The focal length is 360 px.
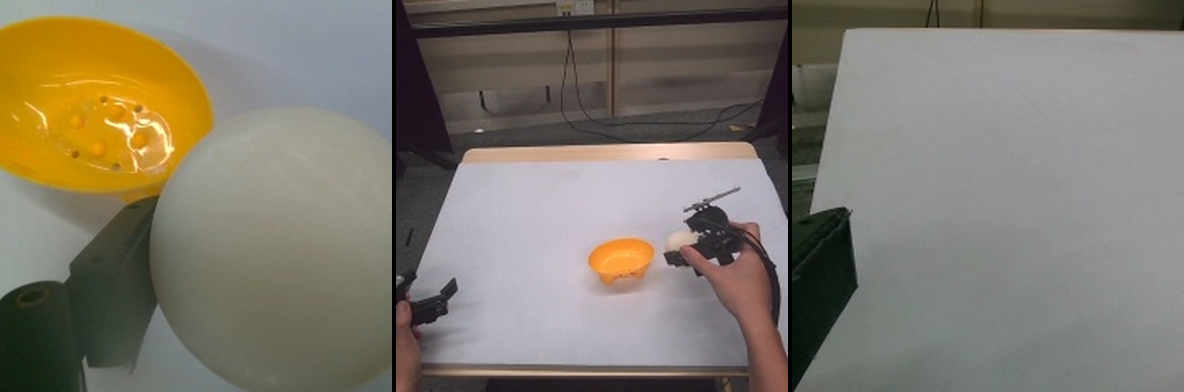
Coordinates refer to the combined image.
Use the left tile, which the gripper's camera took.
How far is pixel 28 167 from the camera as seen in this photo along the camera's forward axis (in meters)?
0.171

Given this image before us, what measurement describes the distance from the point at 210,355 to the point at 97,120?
14.5cm

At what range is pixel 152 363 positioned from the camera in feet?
0.587

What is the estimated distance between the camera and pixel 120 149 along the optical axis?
179mm

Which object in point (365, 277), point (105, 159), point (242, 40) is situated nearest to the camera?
point (365, 277)

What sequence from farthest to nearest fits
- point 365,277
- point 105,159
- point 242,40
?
1. point 242,40
2. point 105,159
3. point 365,277

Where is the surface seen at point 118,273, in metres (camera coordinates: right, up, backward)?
(-0.014, -0.014, -0.068)

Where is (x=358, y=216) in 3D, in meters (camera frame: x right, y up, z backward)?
(0.030, -0.004, -0.061)

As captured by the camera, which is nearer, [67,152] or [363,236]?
[363,236]

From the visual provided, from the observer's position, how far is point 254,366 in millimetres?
66

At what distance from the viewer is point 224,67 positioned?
21.3 cm

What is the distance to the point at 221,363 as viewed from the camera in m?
0.068

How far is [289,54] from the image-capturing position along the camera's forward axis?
0.203 m

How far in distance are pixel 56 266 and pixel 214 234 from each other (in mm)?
164

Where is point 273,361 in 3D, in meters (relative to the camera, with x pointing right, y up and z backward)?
(0.015, -0.031, -0.065)

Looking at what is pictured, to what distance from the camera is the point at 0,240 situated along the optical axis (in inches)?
8.76

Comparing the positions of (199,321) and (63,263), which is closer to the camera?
(199,321)

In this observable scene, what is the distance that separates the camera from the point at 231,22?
0.220m

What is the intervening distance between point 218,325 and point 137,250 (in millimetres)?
23

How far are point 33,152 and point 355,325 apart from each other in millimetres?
166

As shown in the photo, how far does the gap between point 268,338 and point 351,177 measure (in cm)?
3.4

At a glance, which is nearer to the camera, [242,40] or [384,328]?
[384,328]

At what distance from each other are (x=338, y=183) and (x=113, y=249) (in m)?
0.046
